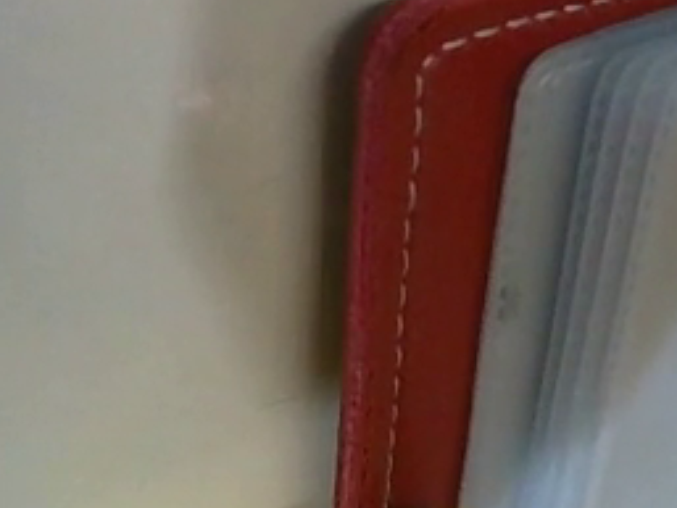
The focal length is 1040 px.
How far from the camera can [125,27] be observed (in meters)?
0.060

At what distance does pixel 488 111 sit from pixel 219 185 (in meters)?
0.020

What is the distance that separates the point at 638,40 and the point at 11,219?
0.046 metres

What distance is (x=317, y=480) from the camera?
0.094 meters

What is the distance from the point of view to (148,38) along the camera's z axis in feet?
0.202

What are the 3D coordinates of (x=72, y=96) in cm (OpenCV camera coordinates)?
(-1.5, -0.9, 6.1)

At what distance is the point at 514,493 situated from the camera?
0.322ft

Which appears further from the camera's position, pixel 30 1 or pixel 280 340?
pixel 280 340

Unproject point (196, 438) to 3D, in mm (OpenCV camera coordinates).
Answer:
(-11, 14, 82)

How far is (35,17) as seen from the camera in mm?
57

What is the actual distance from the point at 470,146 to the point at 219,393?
2.7 cm

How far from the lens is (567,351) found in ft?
0.290

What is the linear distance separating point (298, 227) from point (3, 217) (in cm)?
2.2

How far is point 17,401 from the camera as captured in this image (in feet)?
0.230

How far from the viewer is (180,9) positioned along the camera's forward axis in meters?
0.062

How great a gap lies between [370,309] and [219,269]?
1.2 cm

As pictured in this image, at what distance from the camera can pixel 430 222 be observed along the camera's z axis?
0.249 feet

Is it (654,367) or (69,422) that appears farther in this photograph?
(654,367)

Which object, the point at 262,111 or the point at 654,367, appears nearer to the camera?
the point at 262,111

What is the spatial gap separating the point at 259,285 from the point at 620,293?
0.102ft

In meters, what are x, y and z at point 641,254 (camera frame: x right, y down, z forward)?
(0.025, 0.000, 0.085)
